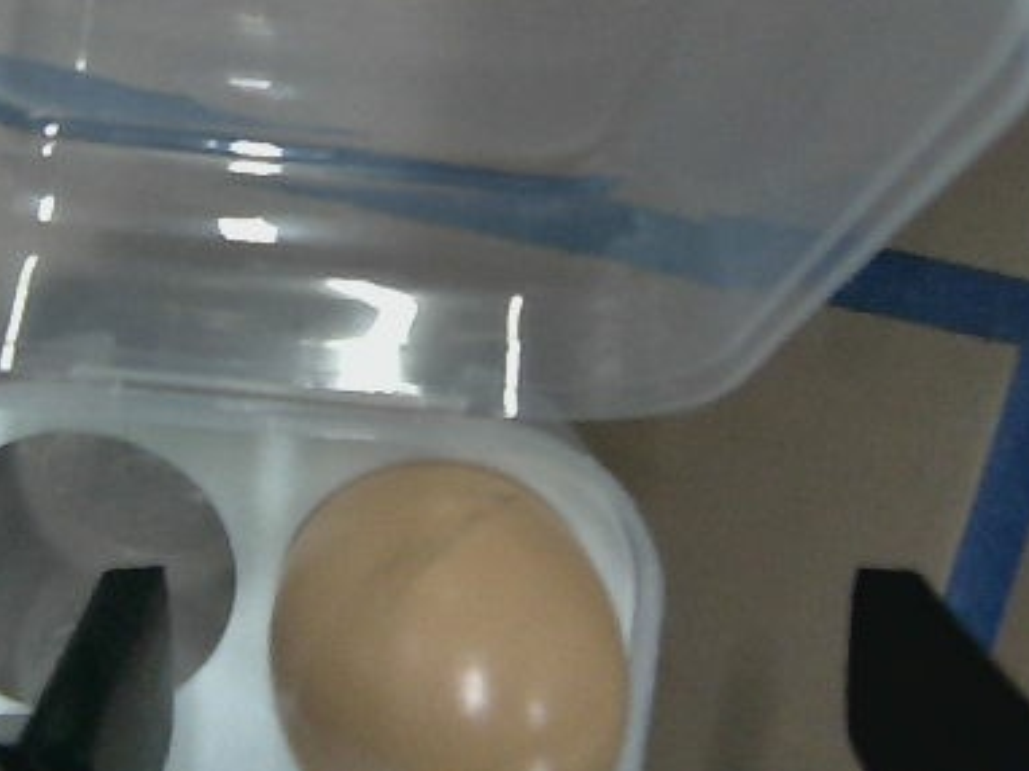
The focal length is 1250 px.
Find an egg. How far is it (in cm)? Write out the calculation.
Location: (448, 651)
Edges: (270, 657), (626, 657)
Size in the image = 626 − 270 = 356 px
True size ≈ 4.0 cm
Distance from the camera = focal length × true size / size in the image = 1250 × 4.0 / 356 = 14.0 cm
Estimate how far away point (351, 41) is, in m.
0.175
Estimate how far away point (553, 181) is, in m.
0.179
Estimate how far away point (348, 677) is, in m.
0.132
